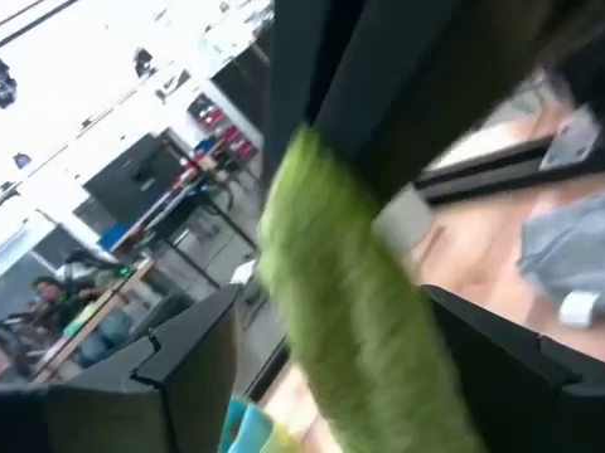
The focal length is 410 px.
Q1. Given that the green towel at [367, 347] won't move, must the white tag at [580, 301] go left or right to reach it?
A1. left

Q2. So the gripper's too far from the white tag at [580, 301] — which way should it move in the image, up or down?
A2. down

Q3. The green towel at [367, 347] stays put; to reach it, must the white tag at [580, 301] move farther from the camera or closer to it?
A3. closer

